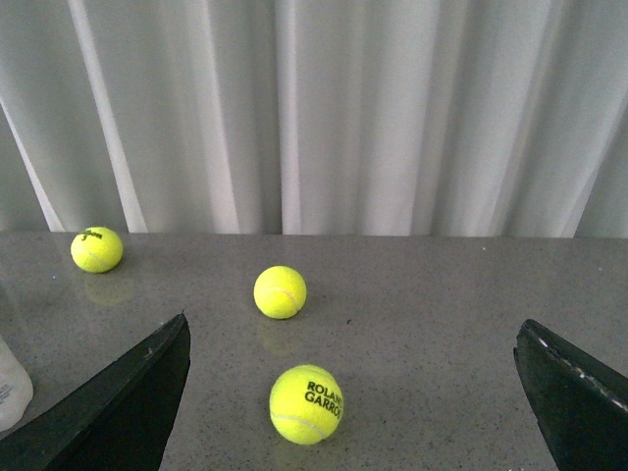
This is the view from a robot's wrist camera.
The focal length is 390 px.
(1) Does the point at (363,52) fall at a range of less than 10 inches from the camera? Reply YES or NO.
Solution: NO.
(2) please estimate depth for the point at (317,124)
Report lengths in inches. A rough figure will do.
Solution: Roughly 24 inches.
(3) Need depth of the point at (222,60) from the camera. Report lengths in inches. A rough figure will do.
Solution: Roughly 22 inches.
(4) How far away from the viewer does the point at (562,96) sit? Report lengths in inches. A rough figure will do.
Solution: Roughly 24 inches.
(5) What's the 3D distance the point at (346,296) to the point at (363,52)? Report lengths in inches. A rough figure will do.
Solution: Roughly 14 inches.
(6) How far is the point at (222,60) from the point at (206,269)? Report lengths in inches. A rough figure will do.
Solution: Roughly 12 inches.
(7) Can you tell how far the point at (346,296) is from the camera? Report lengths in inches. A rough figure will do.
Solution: Roughly 22 inches.
